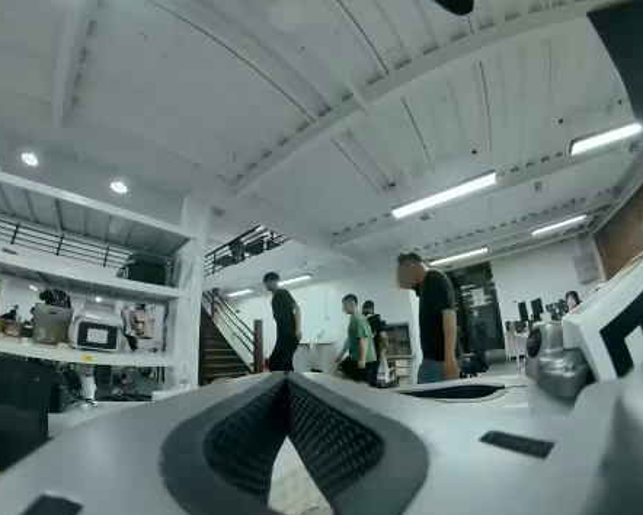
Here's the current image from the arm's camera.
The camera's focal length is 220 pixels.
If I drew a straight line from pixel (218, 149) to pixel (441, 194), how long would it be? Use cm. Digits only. 228.6
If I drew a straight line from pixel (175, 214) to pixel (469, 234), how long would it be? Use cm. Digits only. 526.8
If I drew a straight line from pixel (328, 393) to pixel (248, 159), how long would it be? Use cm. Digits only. 233.2
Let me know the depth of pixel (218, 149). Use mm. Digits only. 1846
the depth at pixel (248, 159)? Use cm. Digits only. 203.4
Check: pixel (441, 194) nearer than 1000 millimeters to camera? no
